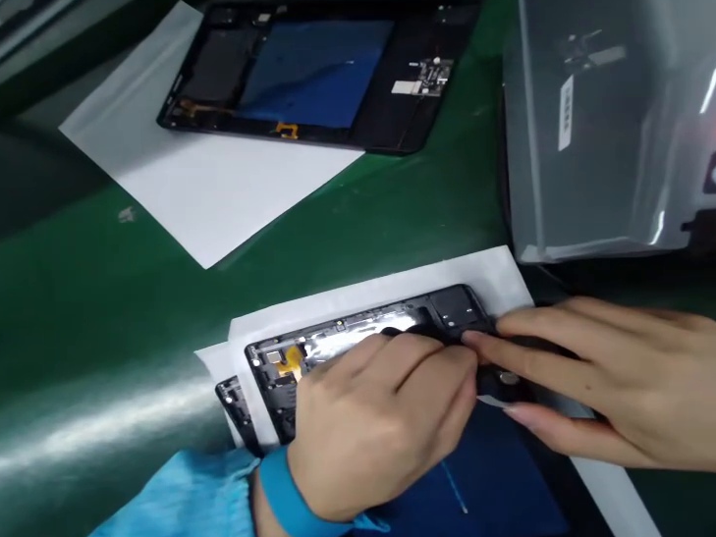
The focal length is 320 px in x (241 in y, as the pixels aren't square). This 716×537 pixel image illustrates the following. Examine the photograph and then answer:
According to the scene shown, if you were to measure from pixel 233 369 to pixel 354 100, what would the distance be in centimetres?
27.7

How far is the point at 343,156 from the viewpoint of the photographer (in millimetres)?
242

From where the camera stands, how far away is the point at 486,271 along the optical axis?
0.622 feet

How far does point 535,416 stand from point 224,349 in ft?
0.65

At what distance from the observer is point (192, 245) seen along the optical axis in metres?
0.25

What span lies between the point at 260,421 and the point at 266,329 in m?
0.08

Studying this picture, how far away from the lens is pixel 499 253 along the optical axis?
18.8 centimetres

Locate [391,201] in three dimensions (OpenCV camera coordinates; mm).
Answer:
(23, -60, 222)

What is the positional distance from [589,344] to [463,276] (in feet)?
0.26

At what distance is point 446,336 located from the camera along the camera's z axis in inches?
7.28

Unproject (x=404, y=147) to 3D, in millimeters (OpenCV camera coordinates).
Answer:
(33, -113, 231)

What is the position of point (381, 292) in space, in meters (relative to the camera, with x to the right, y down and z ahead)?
(0.015, 0.020, 0.200)

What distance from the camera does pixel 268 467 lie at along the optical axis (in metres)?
0.16

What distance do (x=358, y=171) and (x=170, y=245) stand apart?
175 mm

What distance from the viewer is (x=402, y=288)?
199 mm

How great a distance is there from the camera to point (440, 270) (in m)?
0.20

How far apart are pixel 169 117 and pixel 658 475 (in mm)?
471

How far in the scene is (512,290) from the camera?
0.613 feet
